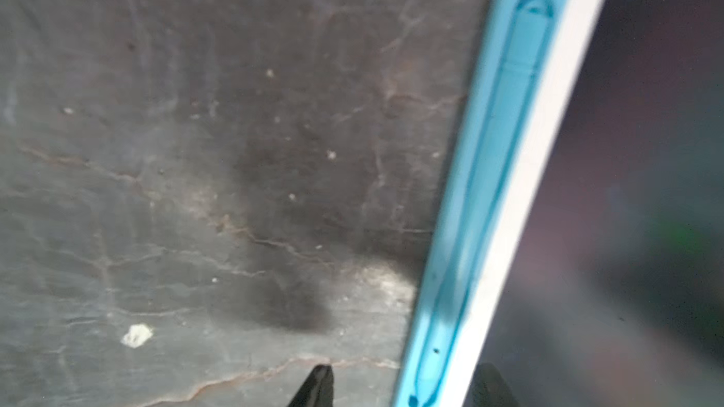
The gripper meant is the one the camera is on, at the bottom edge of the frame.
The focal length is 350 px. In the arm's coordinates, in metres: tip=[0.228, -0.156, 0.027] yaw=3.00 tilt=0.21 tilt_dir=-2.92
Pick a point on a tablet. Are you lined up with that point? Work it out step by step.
Tablet: pixel (705, 158)
Going straight down, the gripper lands at: (387, 340)
Gap right in the picture ≈ 0.093 m
Gap up in the picture ≈ 0.053 m
Picture right, in the arm's axes = (cos(yaw), sin(yaw)) = (cos(3.00), sin(3.00)) = (-0.990, 0.141)
Picture up, in the arm's axes = (-sin(yaw), cos(yaw)) = (-0.141, -0.990)
Move = gap right · picture right + gap up · picture up = 0.093 · (-0.990, 0.141) + 0.053 · (-0.141, -0.990) = (-0.100, -0.039) m
Goal = tip + move = (0.228, -0.156) + (-0.100, -0.039) = (0.128, -0.195) m
Length of the move = √((-0.100)² + (-0.039)²) = 0.107 m
Lined up (within 0.02 m)? 0.107 ≥ 0.02, so no
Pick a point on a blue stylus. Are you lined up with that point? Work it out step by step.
Blue stylus: pixel (485, 190)
Going straight down, the gripper lands at: (387, 340)
Gap right in the picture ≈ 0.027 m
Gap up in the picture ≈ 0.046 m
Picture right, in the arm's axes = (cos(yaw), sin(yaw)) = (cos(3.00), sin(3.00)) = (-0.990, 0.141)
Picture up, in the arm's axes = (-sin(yaw), cos(yaw)) = (-0.141, -0.990)
Move = gap right · picture right + gap up · picture up = 0.027 · (-0.990, 0.141) + 0.046 · (-0.141, -0.990) = (-0.033, -0.042) m
Goal = tip + move = (0.228, -0.156) + (-0.033, -0.042) = (0.195, -0.198) m
Length of the move = √((-0.033)² + (-0.042)²) = 0.053 m
Lined up (within 0.02 m)? 0.053 ≥ 0.02, so no
